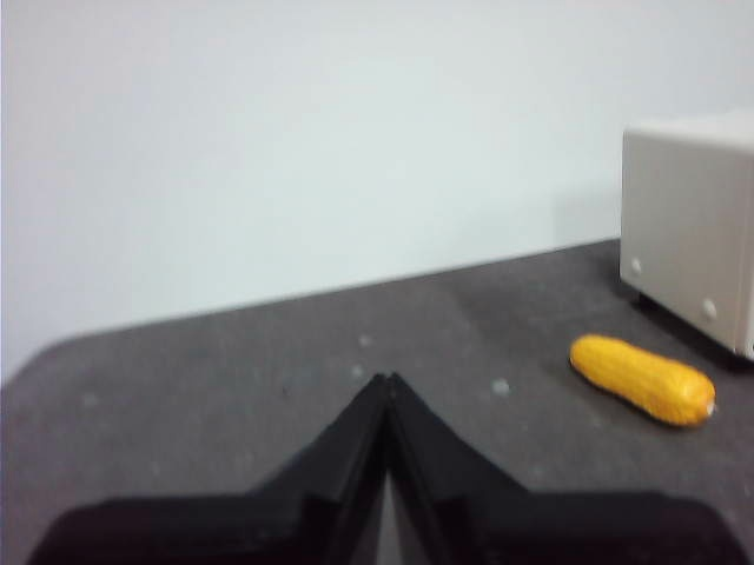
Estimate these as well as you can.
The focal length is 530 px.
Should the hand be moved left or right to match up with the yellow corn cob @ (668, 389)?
Right, I think.
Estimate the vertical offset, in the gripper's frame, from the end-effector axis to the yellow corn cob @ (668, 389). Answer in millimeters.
The gripper should go 142 millimeters down.
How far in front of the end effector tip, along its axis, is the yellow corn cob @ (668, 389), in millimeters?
Something like 241 millimeters.
